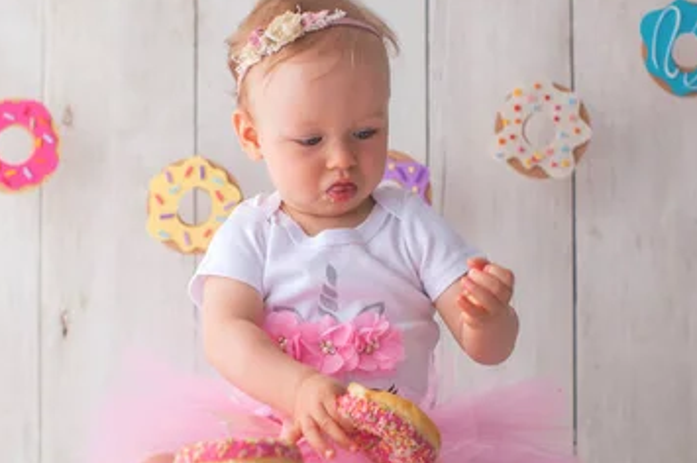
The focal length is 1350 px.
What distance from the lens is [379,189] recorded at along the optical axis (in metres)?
1.77

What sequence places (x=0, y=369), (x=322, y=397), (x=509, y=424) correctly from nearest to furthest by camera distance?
(x=322, y=397), (x=509, y=424), (x=0, y=369)

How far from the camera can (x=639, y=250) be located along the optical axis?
2.08 metres

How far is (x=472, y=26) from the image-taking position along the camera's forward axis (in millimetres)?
2097

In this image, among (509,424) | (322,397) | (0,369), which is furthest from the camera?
(0,369)

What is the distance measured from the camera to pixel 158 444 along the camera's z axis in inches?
64.2

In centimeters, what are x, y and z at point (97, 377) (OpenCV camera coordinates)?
(-38, 22, 203)

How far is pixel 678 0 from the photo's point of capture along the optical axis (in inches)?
81.6

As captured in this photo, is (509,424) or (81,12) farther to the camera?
(81,12)

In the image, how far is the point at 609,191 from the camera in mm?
2077

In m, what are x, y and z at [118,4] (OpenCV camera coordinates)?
(-0.36, -0.35, 2.09)

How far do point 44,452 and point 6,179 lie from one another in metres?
0.42

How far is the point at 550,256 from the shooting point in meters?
2.07

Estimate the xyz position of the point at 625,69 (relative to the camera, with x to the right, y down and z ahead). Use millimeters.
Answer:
(427, -250, 2095)

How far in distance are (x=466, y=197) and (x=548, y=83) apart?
0.70 feet

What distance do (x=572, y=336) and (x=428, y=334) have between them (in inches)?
17.3

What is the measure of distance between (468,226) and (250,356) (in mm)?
620

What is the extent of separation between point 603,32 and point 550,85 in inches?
5.1

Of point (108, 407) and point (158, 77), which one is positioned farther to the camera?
point (158, 77)

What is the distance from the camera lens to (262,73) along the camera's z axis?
1662 millimetres

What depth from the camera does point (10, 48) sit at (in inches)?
82.1

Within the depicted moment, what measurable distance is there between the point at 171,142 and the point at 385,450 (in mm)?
844

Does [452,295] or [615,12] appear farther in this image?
[615,12]
